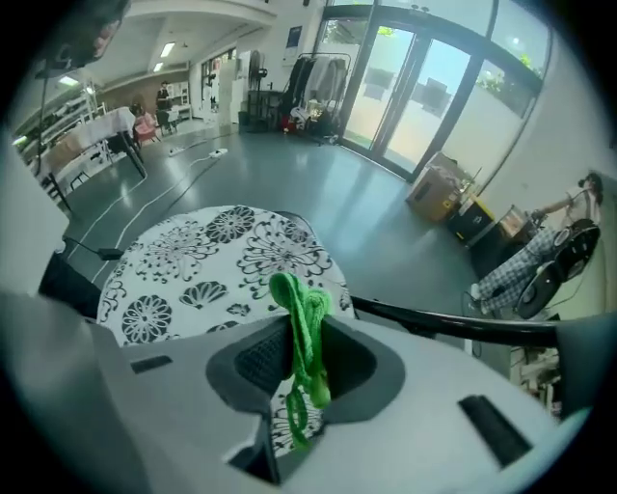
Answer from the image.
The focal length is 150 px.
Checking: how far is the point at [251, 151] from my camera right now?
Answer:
about 1.433 meters
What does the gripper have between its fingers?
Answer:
It has a bundle of green cord or string between its fingers.
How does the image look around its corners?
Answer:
The corners are dark, as the wide fisheye view is round and fades to black at its edges.
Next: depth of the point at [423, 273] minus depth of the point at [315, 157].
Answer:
about -0.776 meters
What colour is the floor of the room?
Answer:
The floor is a grey-green colour.
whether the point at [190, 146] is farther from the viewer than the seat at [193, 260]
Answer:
yes
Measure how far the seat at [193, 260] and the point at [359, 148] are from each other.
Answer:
about 2.761 meters
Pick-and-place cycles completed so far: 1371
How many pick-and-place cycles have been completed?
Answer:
1371 cycles
